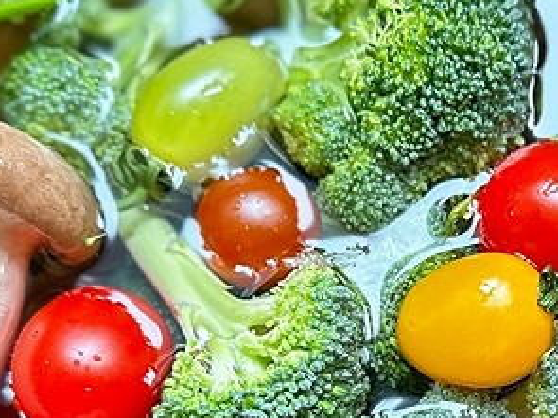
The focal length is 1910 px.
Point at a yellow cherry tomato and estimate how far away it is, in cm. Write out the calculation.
Location: (475, 322)
Endpoints: (398, 339), (541, 305)
Apparent size = √((541 - 398)² + (339 - 305)²) = 147 px
Actual size ≈ 2.5 cm
Depth = focal length · actual size / apparent size = 1910 · 2.5 / 147 = 32.5 cm
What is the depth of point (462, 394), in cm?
34.0
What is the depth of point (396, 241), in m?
0.352
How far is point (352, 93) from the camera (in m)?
0.340
